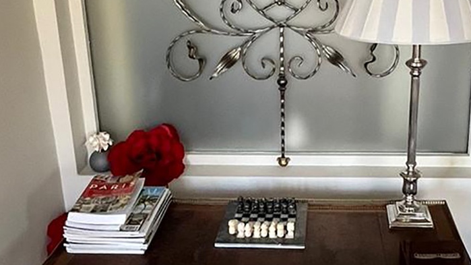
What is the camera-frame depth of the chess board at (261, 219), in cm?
177.5
